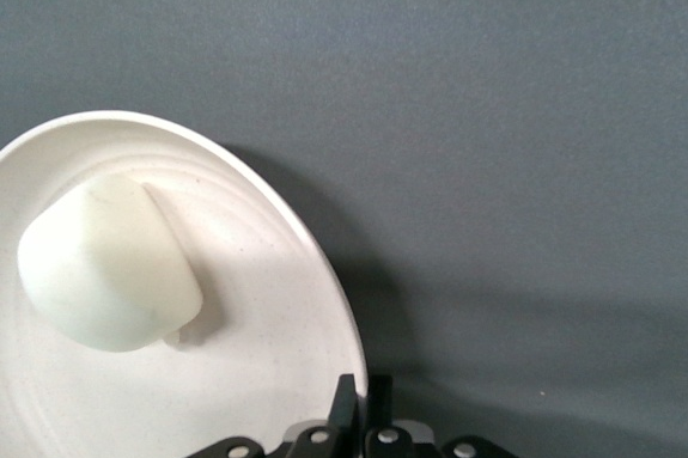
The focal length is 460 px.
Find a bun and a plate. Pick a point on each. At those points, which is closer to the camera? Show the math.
Bun: at (108, 262), depth ~ 15.4 cm
Plate: at (263, 364), depth ~ 17.8 cm
Depths: 15.4 < 17.8
Closer: bun
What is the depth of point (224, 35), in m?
0.170
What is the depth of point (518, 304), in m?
0.157
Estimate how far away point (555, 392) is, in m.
0.158
